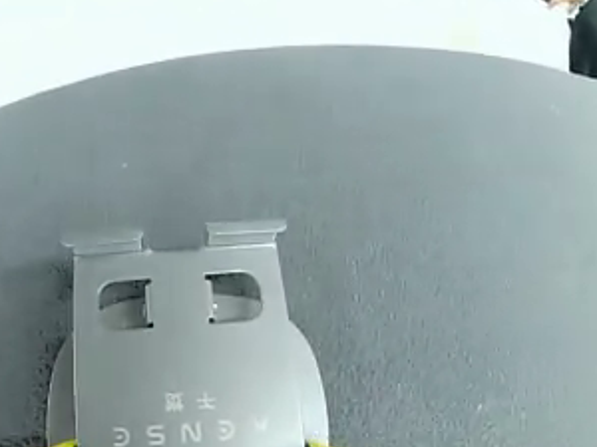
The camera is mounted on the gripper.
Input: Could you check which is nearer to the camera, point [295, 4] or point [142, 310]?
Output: In this photo, of point [295, 4] and point [142, 310], the one closer to the camera is point [142, 310].
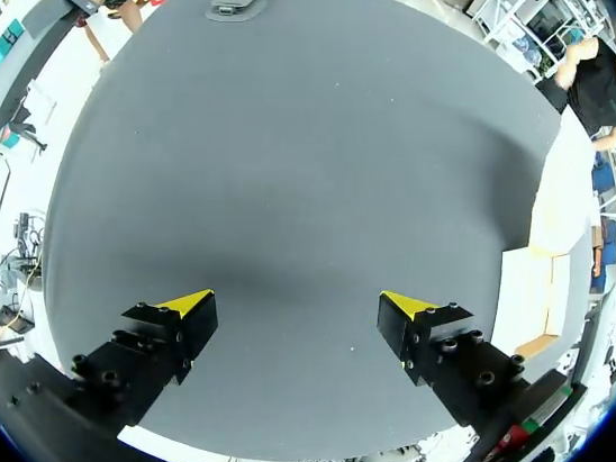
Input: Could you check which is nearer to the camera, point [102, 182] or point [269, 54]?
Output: In this photo, of point [102, 182] and point [269, 54], the one closer to the camera is point [102, 182].
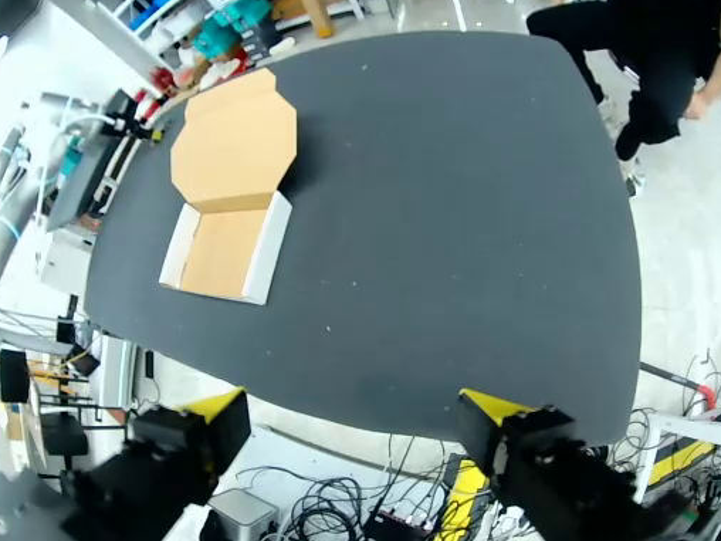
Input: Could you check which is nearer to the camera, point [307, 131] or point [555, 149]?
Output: In this photo, of point [307, 131] and point [555, 149], the one closer to the camera is point [555, 149].
